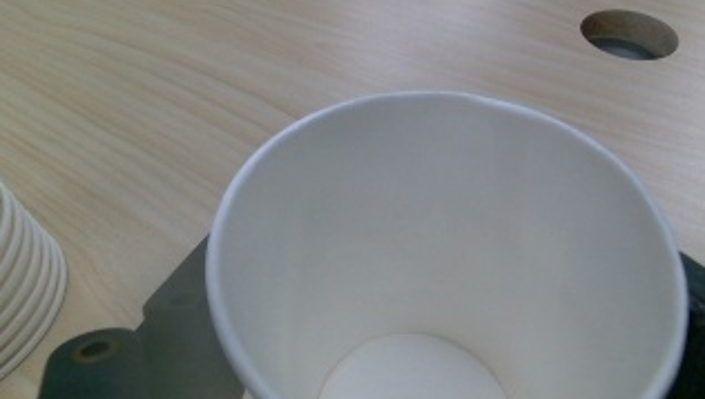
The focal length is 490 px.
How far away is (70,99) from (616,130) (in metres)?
0.251

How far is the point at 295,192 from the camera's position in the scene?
0.091 metres

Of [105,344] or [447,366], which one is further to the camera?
[447,366]

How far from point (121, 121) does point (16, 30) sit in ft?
0.384

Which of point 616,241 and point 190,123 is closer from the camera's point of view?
point 616,241

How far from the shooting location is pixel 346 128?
9.2 cm

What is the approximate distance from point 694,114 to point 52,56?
0.316 m

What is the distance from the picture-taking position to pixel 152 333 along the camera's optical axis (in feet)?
0.232

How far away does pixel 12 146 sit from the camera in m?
0.219

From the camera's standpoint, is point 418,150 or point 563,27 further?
point 563,27

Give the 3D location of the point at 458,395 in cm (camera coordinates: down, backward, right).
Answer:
(4.9, -11.8, 2.7)

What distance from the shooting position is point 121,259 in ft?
0.574

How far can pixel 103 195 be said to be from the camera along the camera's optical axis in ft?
0.644

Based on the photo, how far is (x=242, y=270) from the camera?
0.261 ft

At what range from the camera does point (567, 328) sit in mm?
90

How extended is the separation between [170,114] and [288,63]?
0.063 meters

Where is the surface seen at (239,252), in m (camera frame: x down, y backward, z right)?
(0.009, -0.079, -0.018)
